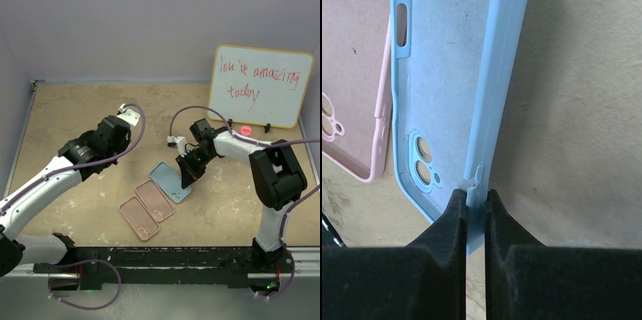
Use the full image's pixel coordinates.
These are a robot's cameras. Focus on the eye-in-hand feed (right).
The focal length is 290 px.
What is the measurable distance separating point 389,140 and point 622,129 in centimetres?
13.7

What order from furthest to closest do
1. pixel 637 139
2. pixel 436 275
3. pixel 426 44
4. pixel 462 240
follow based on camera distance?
pixel 426 44 → pixel 637 139 → pixel 462 240 → pixel 436 275

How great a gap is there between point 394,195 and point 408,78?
9.4cm

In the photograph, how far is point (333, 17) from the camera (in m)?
0.17

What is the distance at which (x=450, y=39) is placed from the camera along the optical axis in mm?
126

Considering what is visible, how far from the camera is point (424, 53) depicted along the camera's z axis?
139 mm

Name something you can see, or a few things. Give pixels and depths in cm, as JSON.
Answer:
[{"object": "light-blue phone case", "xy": [445, 86], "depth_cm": 13.5}]

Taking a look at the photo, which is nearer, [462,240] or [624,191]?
[462,240]

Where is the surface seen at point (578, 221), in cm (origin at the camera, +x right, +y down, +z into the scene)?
(4.8, 3.1, 14.3)

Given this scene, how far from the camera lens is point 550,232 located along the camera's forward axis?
0.507 ft

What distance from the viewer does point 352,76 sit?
176 mm

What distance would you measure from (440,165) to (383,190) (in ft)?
0.26

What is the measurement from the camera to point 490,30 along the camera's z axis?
0.08 meters

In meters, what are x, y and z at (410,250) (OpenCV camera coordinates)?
(-0.009, 0.011, 0.035)

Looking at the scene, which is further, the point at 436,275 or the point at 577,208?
the point at 577,208

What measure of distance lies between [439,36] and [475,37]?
2.4 centimetres

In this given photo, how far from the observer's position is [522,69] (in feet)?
0.41

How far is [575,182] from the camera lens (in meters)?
0.14
